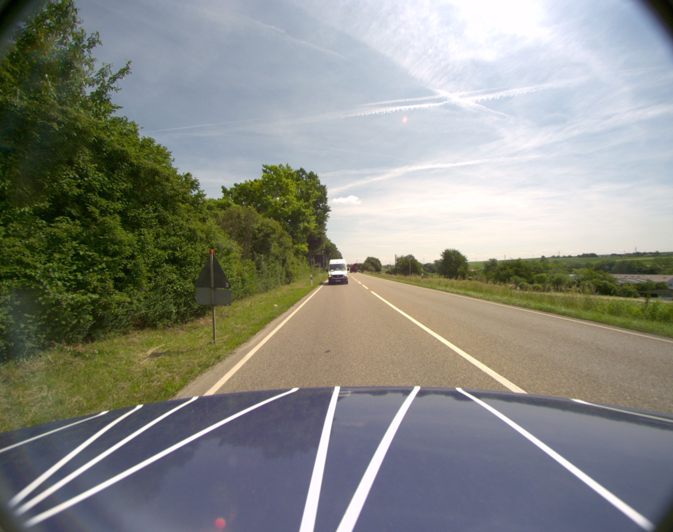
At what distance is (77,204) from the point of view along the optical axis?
195 inches

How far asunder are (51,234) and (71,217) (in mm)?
459

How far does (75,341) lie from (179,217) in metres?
4.62

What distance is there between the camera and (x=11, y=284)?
156 inches

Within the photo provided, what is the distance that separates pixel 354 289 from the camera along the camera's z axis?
1762cm

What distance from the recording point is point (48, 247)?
4.46 m

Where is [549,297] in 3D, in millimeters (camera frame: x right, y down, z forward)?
(9289, 1268, 10371)

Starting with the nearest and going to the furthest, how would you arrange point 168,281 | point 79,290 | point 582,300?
point 79,290, point 168,281, point 582,300

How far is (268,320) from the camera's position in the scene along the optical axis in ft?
25.3

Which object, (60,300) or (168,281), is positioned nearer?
(60,300)

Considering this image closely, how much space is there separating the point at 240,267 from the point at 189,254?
13.6 feet

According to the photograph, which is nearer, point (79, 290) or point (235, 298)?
point (79, 290)

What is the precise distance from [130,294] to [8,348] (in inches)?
96.6

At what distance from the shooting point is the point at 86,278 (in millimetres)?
5011

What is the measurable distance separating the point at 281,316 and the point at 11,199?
6.45 m

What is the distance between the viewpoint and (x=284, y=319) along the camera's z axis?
829cm

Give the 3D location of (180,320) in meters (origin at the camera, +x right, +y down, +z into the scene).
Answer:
(-5.32, 1.74, 8.00)

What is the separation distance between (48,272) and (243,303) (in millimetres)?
7831

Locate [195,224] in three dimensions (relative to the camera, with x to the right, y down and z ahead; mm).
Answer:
(-5528, -1728, 9158)

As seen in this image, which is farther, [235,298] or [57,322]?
[235,298]

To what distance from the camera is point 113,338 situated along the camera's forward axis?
558cm

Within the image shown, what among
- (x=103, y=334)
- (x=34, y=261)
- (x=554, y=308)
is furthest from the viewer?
(x=554, y=308)

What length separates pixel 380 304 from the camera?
10331 mm
